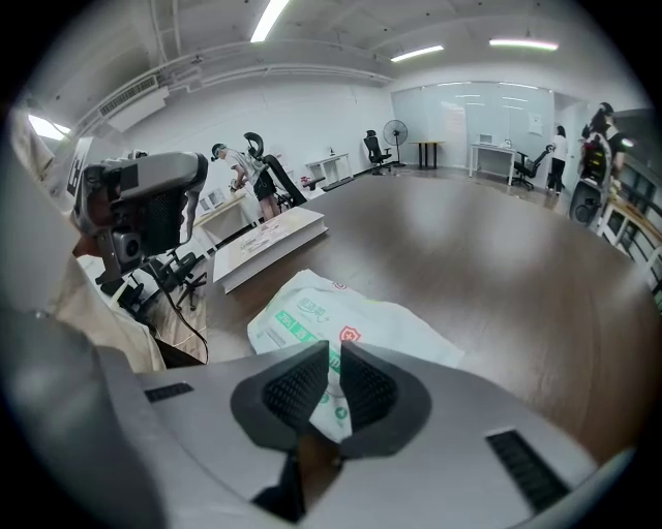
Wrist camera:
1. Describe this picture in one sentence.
A gripper with two dark jaws is over a brown table with a printed white plastic package and a thick white book or box on it, in a bright room with people, desks, office chairs and a standing fan.
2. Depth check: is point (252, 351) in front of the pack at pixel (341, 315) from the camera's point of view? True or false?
false
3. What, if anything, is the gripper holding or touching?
Its jaws are over the white plastic package, but it isn't clear whether they are touching it.
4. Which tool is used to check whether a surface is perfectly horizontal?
A spirit level
